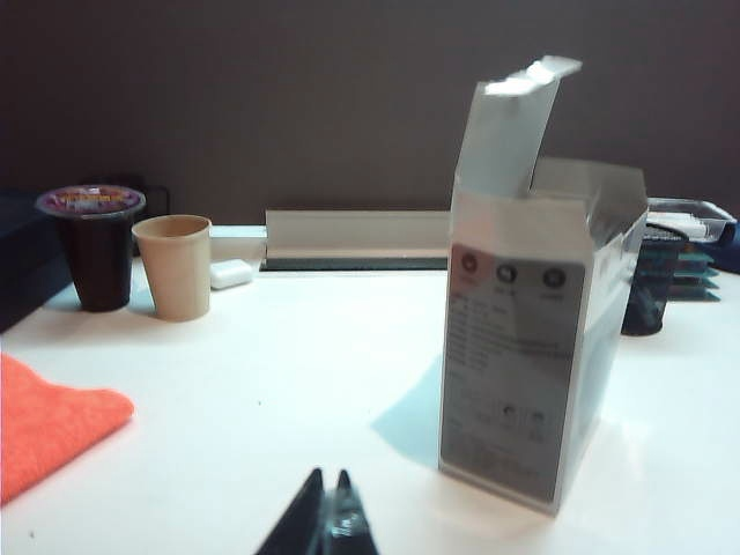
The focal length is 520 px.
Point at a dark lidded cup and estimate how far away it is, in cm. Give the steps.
Location: (91, 244)
Opposite edges: (91, 185), (91, 311)
Apparent span = 311 − 185 = 126 px
True span ≈ 13.1 cm
Depth = focal length × true span ÷ apparent span = 520 × 13.1 ÷ 126 = 54.1 cm
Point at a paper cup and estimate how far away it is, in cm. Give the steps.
Location: (172, 266)
Opposite edges: (171, 215), (171, 320)
Apparent span = 320 − 215 = 105 px
True span ≈ 11.1 cm
Depth = focal length × true span ÷ apparent span = 520 × 11.1 ÷ 105 = 55.0 cm
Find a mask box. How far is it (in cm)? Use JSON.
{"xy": [544, 334], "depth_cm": 28.0}
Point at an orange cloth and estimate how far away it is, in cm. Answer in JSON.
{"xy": [47, 423], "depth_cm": 36.0}
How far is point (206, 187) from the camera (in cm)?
74.3
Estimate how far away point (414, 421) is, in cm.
39.8
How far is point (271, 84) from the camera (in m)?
0.691
